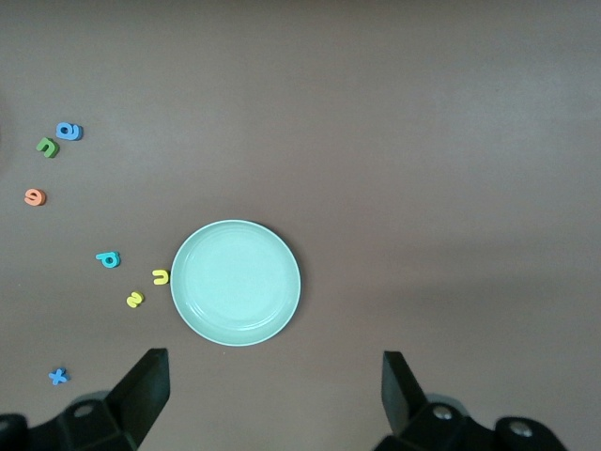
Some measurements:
How far off is the round pale mint-green shallow plate located at (235, 272) from the hand's fingertips in centimetres?
Approximately 41.6 centimetres

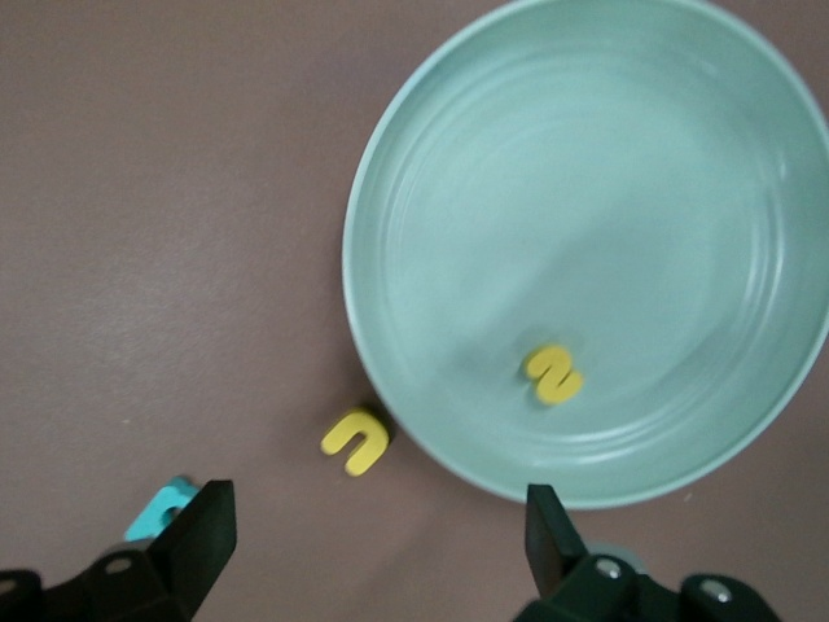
How far off is the round pale mint-green shallow plate located at (593, 178) from the hand's fingertips in centimetres?
Approximately 15.0 centimetres

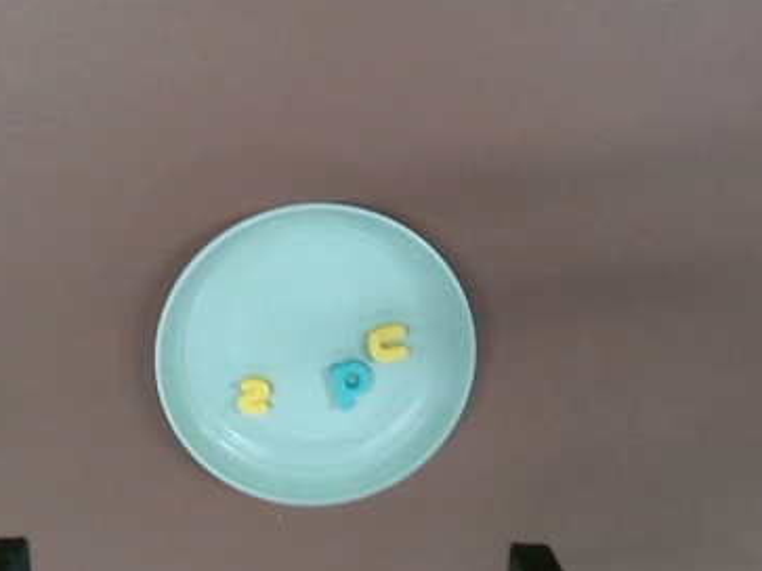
How far off is the round pale mint-green shallow plate located at (280, 299) from the hand's fingertips in centimetres?
Approximately 34.9 centimetres

